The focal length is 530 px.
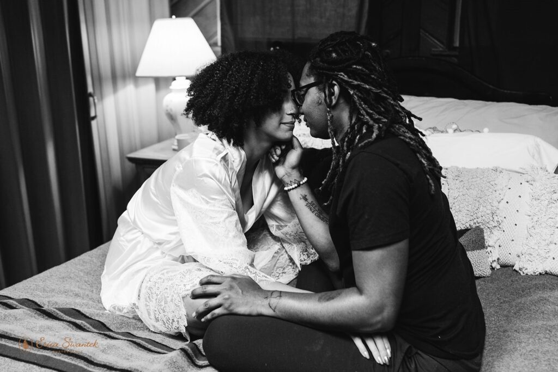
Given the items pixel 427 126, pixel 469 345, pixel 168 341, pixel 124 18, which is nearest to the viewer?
pixel 469 345

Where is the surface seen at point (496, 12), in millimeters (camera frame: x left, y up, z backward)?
(-913, 731, -2232)

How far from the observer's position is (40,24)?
2191 millimetres

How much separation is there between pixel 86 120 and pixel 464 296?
6.68ft

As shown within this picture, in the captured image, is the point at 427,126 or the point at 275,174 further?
the point at 427,126

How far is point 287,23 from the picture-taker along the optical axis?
2627 mm

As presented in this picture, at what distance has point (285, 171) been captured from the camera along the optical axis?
1558 mm

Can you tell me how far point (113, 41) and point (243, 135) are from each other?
4.60 ft

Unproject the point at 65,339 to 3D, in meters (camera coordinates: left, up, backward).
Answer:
(0.50, -0.36, -1.24)

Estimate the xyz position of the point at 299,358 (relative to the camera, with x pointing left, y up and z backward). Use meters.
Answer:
(-0.04, -0.34, -1.06)

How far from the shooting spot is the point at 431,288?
104 centimetres

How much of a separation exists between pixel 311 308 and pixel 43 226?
1672 mm

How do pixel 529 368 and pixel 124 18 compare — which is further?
pixel 124 18

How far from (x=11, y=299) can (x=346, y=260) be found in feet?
3.00

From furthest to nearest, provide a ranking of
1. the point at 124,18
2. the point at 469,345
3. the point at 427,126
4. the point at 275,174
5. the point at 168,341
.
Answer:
the point at 124,18 → the point at 427,126 → the point at 275,174 → the point at 168,341 → the point at 469,345

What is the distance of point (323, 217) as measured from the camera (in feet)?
4.90

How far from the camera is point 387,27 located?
2.46m

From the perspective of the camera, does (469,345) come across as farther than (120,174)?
No

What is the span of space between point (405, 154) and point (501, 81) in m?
1.51

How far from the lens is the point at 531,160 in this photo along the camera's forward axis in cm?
173

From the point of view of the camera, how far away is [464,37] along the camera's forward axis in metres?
2.32

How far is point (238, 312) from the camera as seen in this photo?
1.15m

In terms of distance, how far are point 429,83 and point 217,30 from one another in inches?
47.6
